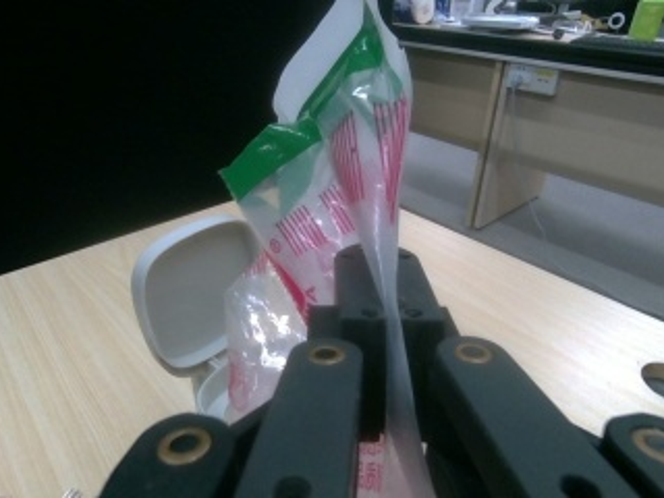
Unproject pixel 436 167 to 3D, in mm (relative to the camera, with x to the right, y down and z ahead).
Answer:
(591, -462, 2547)

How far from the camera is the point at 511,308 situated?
1.520 feet

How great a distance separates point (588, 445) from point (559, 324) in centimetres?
43.9

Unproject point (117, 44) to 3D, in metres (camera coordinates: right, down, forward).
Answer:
(-0.309, -0.294, 0.643)

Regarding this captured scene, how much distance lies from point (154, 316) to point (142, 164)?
1.948ft

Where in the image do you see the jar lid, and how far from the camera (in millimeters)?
(191,289), 231 millimeters

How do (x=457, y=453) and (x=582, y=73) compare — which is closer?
(x=457, y=453)

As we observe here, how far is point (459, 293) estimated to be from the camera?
0.48 m

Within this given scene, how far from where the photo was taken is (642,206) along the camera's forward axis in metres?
2.21

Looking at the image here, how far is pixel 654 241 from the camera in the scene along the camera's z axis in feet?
6.30

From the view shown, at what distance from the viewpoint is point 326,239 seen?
140mm

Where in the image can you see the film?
[347, 177]

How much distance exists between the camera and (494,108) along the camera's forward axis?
1650 millimetres

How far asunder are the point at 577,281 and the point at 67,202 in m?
1.67

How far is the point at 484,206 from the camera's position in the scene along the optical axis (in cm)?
187.6

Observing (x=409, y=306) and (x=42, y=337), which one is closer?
(x=409, y=306)

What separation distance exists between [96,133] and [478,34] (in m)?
1.23

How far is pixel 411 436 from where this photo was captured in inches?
3.03
